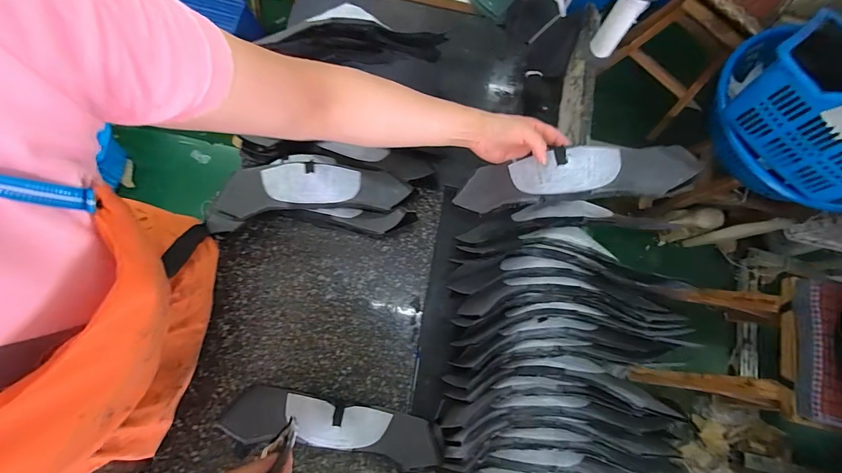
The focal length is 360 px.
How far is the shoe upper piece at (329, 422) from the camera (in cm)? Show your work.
Endpoints: (219, 417), (439, 454)
Actual size ≈ 32.6 cm
Size in the image = √((439 − 219)² + (454 − 417)²) = 223 px
Distance from the camera = focal length × actual size / size in the image = 360 × 32.6 / 223 = 52.6 cm
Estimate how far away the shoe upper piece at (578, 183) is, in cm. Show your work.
Endpoints: (464, 186), (703, 164)
Actual size ≈ 33.1 cm
Size in the image = √((703 − 464)² + (186 − 164)²) = 240 px
Distance from the camera = focal length × actual size / size in the image = 360 × 33.1 / 240 = 49.6 cm
